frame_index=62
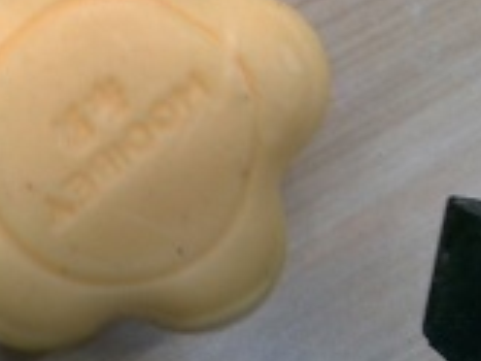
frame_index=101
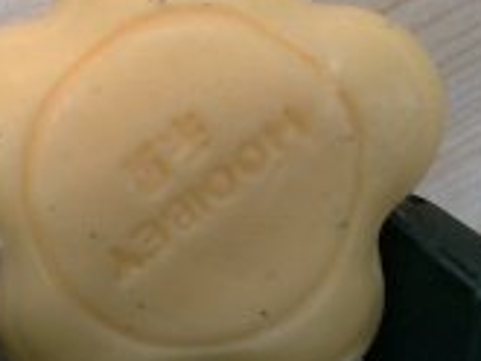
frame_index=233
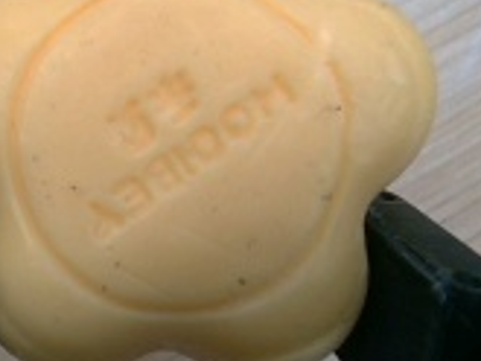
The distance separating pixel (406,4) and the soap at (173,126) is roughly 12.5 centimetres.
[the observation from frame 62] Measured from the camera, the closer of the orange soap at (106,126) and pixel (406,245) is the orange soap at (106,126).
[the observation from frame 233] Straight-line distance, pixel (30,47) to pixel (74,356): 3.2 centimetres.
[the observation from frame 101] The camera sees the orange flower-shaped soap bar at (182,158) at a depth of 6.1 centimetres.
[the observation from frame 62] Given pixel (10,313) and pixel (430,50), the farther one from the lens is pixel (430,50).
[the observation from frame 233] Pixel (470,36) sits 17.4 centimetres from the camera.
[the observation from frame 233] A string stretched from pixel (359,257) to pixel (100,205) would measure 3.1 centimetres.
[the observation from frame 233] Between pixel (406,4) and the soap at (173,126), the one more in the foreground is the soap at (173,126).
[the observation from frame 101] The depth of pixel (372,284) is 7.5 centimetres.
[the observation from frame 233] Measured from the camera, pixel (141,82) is 6.0 centimetres away.
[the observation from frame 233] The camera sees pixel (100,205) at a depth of 6.1 centimetres.
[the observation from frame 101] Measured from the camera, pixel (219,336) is 6.7 centimetres away.
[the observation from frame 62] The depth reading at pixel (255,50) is 8.4 centimetres.
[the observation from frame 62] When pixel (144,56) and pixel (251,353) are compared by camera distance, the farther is pixel (251,353).
